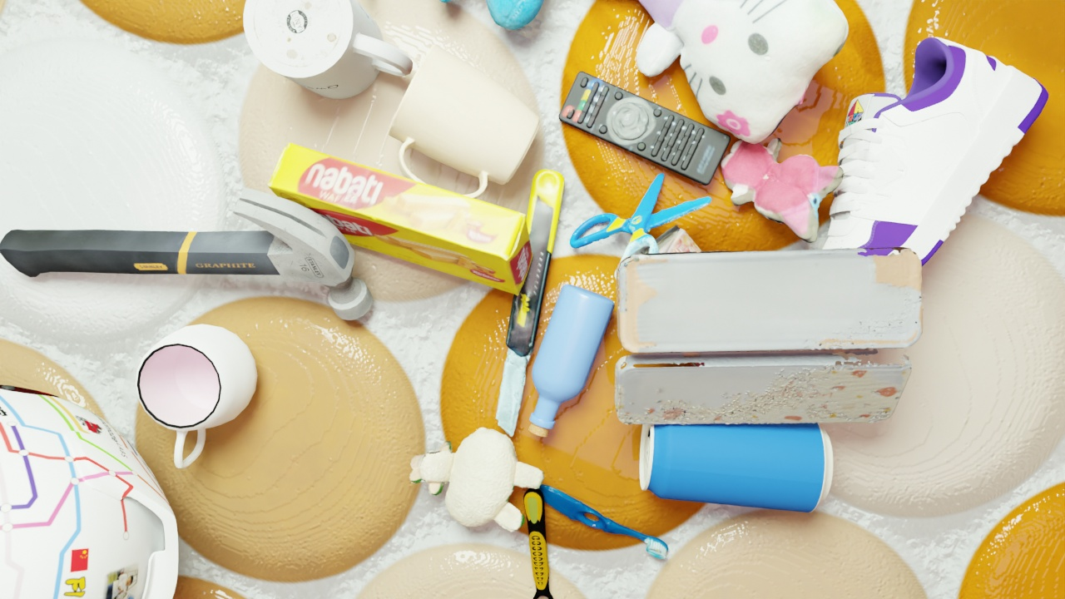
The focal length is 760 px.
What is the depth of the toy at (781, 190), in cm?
63.2
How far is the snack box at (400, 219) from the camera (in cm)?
61.4
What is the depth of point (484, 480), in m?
0.643
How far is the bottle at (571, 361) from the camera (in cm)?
65.5
